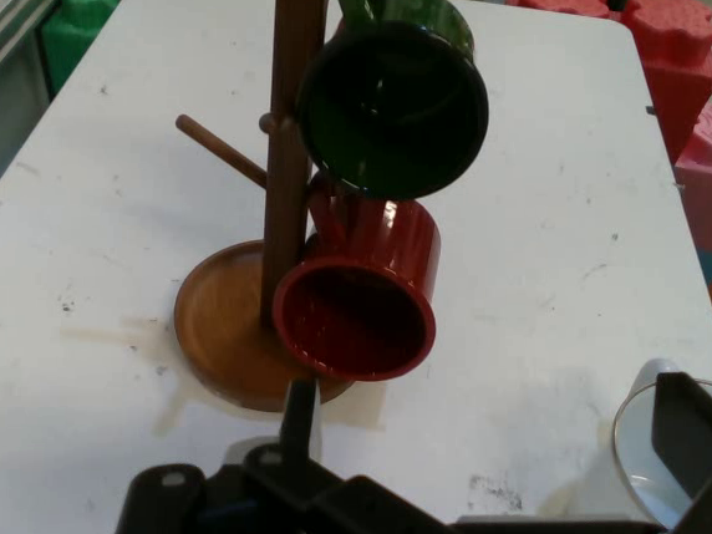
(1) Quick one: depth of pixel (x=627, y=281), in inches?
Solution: 24.4 inches
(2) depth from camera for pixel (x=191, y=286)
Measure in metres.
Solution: 0.541 metres
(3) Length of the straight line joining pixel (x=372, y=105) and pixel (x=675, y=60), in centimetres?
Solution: 76.7 centimetres
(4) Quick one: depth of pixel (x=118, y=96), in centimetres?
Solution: 73.0 centimetres
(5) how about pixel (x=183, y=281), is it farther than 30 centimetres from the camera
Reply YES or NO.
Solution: YES
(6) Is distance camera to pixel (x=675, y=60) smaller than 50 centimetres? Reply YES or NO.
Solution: NO
